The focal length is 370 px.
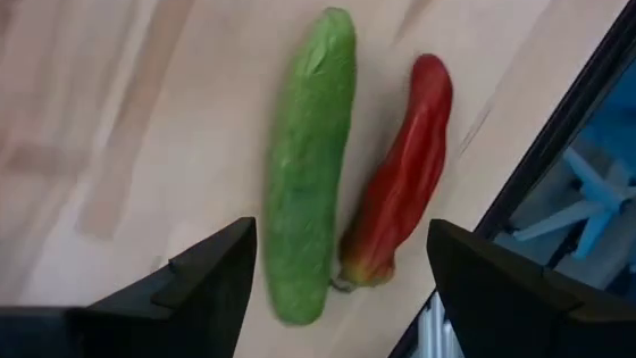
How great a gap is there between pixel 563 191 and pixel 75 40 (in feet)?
5.641

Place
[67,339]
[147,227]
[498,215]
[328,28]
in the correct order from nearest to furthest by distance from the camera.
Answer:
[67,339], [328,28], [147,227], [498,215]

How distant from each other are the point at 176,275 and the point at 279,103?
131 mm

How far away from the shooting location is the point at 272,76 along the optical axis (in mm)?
180

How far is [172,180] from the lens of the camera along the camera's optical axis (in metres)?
0.187

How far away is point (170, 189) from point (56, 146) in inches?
2.10

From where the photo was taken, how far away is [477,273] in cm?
8.1

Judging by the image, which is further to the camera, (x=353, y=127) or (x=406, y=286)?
(x=406, y=286)

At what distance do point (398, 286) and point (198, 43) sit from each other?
20.6 centimetres

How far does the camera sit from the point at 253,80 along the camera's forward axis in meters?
0.178

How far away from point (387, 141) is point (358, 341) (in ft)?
0.523

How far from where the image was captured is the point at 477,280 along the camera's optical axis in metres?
0.081

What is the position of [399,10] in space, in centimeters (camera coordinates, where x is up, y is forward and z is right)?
(8.5, 18.4, 4.1)

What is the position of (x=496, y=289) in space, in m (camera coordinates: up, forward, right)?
(-0.022, 0.074, 0.036)

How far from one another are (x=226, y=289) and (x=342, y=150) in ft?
0.356

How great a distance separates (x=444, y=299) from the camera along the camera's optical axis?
0.096 meters

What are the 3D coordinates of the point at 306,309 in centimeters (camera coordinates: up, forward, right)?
(-7.2, 20.3, -0.7)

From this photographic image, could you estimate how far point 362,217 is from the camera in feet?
0.680

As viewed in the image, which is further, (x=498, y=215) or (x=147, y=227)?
(x=498, y=215)

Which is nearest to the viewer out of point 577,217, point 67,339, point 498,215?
point 67,339

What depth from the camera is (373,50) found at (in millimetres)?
189

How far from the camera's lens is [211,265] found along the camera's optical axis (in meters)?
0.074

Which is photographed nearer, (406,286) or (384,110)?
(384,110)
